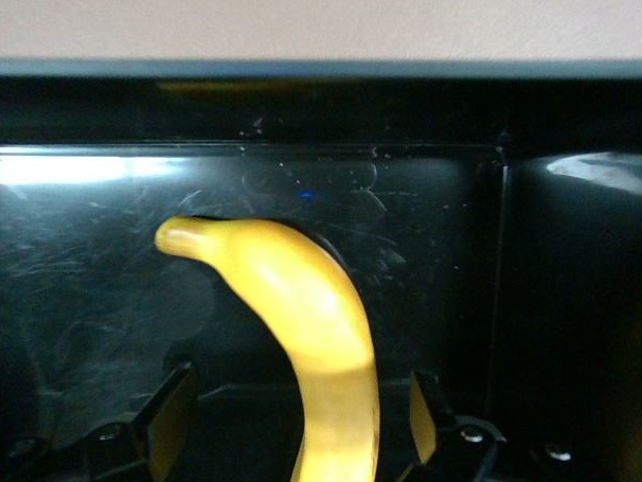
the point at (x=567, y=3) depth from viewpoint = 17.4 cm
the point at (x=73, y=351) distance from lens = 20.0 cm
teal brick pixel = Not in view
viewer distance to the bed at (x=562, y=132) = Bed not visible
